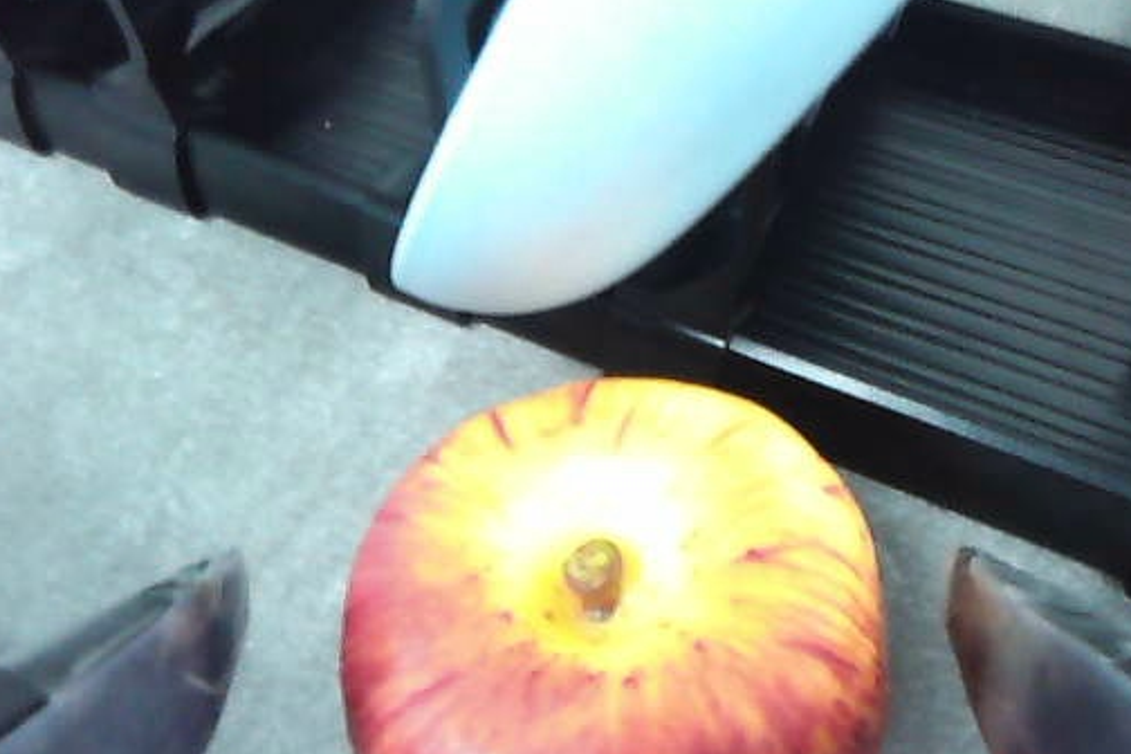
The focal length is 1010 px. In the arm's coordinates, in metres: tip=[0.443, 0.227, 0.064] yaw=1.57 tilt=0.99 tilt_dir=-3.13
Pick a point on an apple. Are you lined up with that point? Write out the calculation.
Apple: pixel (613, 629)
Spot straight below the gripper: (602, 575)
Gap right in the image: about 0.002 m
Gap up in the image: about -0.017 m
Image right, in the arm's axes = (cos(yaw), sin(yaw)) = (cos(1.57), sin(1.57)) = (0.001, 1.000)
Image up, in the arm's axes = (-sin(yaw), cos(yaw)) = (-1.000, 0.001)
Move = gap right * image right + gap up * image up = 0.002 * (0.001, 1.000) + (-0.017) * (-1.000, 0.001) = (0.017, 0.002) m
Target = tip + move = (0.443, 0.227) + (0.017, 0.002) = (0.460, 0.229) m
Length of the move = sqrt(0.017^2 + 0.002^2) = 0.017 m
Lined up (within 0.02 m)? 0.017 < 0.02, so yes
